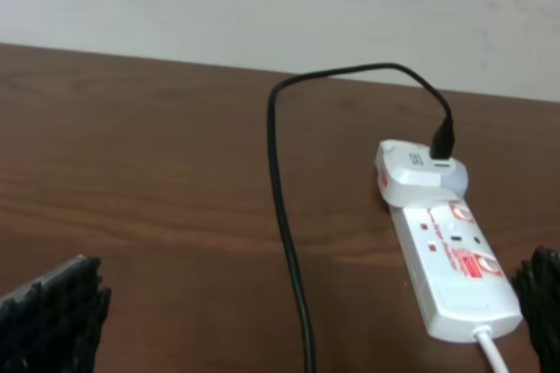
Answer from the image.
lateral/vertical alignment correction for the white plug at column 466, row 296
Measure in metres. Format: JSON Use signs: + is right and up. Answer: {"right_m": 0.106, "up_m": -0.133}
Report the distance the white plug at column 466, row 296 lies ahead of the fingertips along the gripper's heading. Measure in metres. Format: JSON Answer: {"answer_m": 0.134}
